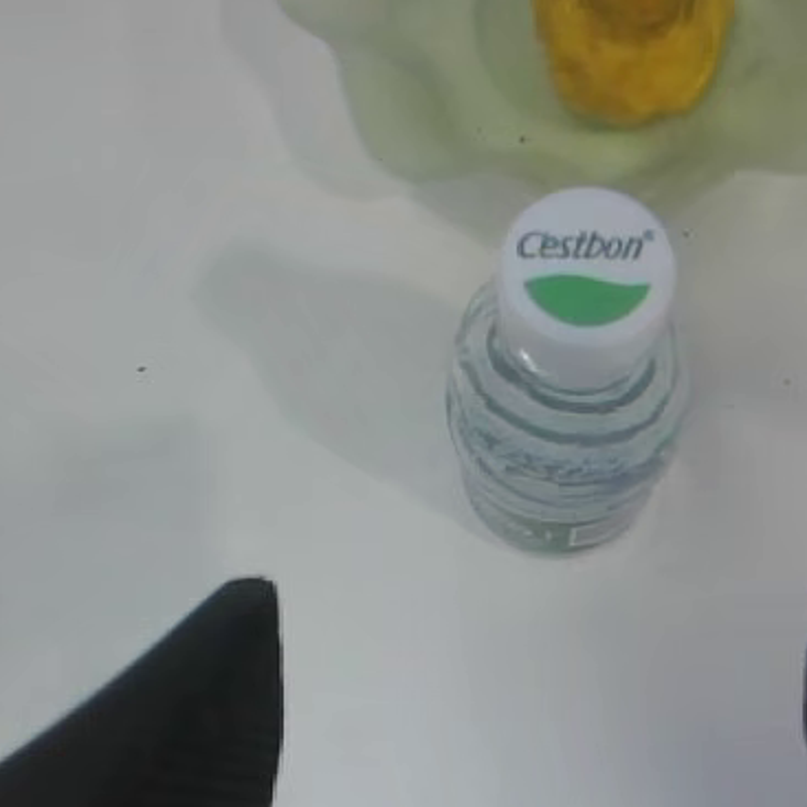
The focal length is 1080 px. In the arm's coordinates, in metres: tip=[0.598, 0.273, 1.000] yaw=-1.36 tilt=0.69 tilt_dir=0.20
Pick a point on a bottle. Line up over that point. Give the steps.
Bottle: at (570, 392)
Going straight down, the gripper lands at: (523, 707)
Gap right in the image: about 0.007 m
Gap up in the image: about 0.052 m
Image right, in the arm's axes = (cos(yaw), sin(yaw)) = (cos(-1.36), sin(-1.36)) = (0.209, -0.978)
Image up, in the arm's axes = (-sin(yaw), cos(yaw)) = (0.978, 0.209)
Move = gap right * image right + gap up * image up = 0.007 * (0.209, -0.978) + 0.052 * (0.978, 0.209) = (0.052, 0.004) m
Goal = tip + move = (0.598, 0.273) + (0.052, 0.004) = (0.650, 0.277) m
Length of the move = sqrt(0.052^2 + 0.004^2) = 0.052 m
Lined up to begin with (within 0.02 m)? 0.052 >= 0.02, so no
